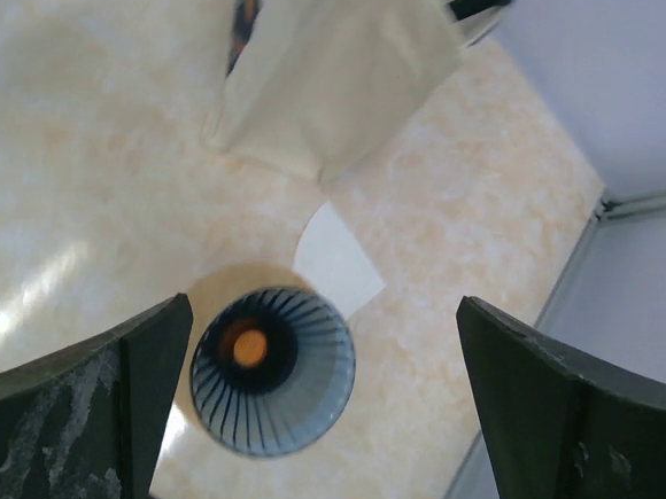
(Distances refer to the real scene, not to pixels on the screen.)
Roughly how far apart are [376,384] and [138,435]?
41.6cm

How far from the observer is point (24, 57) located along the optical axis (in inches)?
15.22

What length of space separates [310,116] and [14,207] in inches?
10.40

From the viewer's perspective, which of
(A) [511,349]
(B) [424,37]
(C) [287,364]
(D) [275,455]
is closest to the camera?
(A) [511,349]

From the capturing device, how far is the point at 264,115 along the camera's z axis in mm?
412

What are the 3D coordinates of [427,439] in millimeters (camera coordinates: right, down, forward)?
(110, 221, 521)

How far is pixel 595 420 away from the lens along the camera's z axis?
2.89 inches

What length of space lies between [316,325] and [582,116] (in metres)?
0.607

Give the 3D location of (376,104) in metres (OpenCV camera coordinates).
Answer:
(0.034, -0.114, 0.353)

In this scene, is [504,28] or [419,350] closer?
[419,350]

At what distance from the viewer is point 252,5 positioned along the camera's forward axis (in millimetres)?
343

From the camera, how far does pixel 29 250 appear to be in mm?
374

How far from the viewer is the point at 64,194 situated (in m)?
0.389

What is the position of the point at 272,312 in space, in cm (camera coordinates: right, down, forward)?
(-4.0, 4.2, 30.4)

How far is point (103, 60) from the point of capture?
41.3 cm

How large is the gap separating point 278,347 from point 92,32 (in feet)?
1.117

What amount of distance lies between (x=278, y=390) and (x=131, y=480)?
20.1 cm

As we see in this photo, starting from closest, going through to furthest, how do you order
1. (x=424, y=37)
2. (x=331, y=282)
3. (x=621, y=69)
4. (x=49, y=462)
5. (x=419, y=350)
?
(x=49, y=462)
(x=424, y=37)
(x=331, y=282)
(x=419, y=350)
(x=621, y=69)

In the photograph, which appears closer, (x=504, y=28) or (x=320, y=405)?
(x=320, y=405)

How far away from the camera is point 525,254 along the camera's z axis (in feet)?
2.036

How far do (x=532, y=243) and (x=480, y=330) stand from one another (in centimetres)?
55.6

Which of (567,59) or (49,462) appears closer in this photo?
(49,462)

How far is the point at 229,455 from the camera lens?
0.425m
